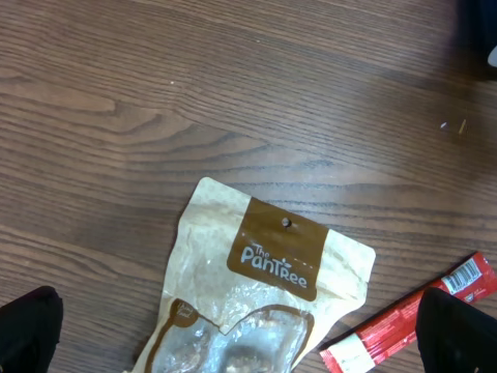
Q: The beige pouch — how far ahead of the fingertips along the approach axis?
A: About 0.122m
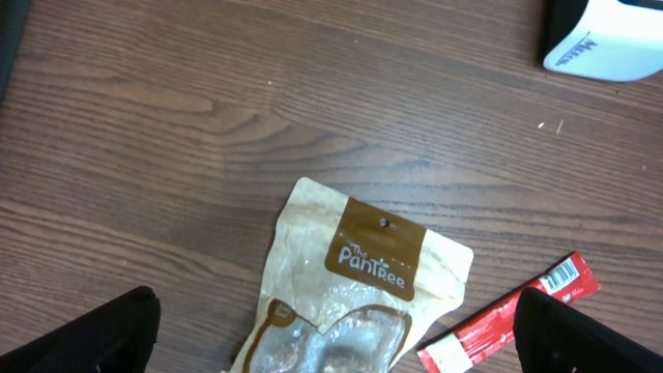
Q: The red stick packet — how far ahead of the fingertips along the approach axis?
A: About 0.117m
